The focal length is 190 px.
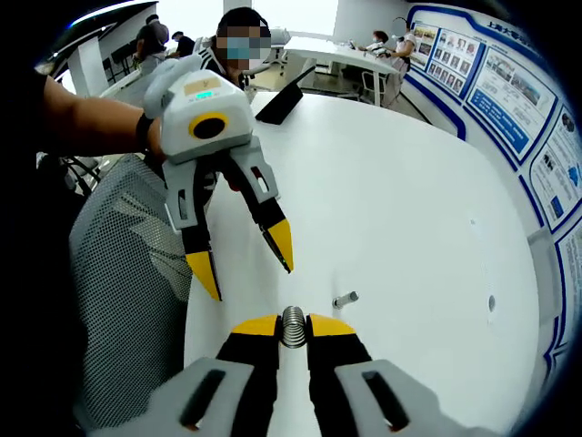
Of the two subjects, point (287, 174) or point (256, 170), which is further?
point (287, 174)

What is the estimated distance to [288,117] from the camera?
1.467 ft

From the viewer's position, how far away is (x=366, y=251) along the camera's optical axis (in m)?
0.28

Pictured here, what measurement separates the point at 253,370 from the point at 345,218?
276 millimetres

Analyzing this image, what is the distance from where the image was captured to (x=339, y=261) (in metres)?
0.26

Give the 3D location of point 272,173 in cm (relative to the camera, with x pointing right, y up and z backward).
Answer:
(-2.0, 4.6, -16.9)

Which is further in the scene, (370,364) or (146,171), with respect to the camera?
(146,171)

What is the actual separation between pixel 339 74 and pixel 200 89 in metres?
2.80

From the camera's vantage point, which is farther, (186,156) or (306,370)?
(306,370)

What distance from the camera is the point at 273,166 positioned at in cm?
34.9

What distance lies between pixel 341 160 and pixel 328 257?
212 millimetres

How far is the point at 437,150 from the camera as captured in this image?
46.3 cm

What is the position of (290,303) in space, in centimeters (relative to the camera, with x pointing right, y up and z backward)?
(-0.4, -10.0, -23.2)

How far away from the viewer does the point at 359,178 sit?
34.9 cm

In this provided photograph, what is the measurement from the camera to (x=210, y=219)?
0.28 meters

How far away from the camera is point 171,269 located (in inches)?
9.05

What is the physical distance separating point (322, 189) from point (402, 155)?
0.880 feet

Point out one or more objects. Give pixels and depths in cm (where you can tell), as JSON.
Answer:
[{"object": "mesh chair", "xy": [128, 301]}, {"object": "bare pin", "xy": [346, 299], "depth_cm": 19.4}]
